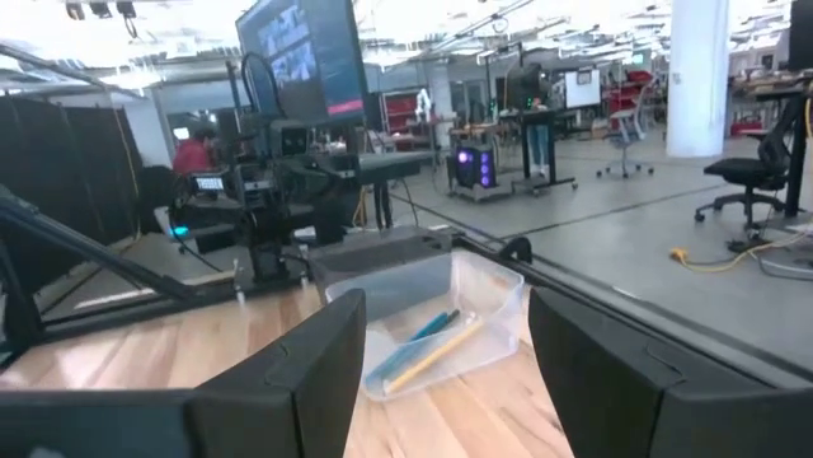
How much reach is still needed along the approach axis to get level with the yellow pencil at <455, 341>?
24.9 cm
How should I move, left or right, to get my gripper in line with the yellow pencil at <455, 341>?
right
